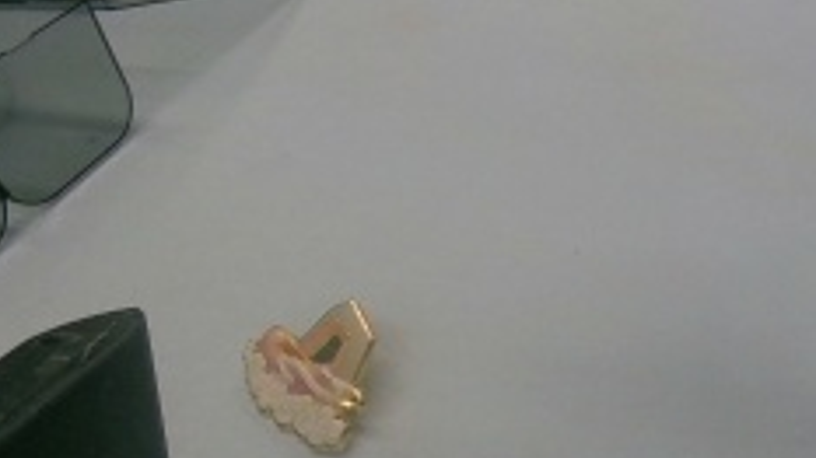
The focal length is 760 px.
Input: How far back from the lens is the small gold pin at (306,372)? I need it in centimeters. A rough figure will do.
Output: Somewhere near 17 centimeters.
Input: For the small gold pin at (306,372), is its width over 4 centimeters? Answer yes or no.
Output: No.
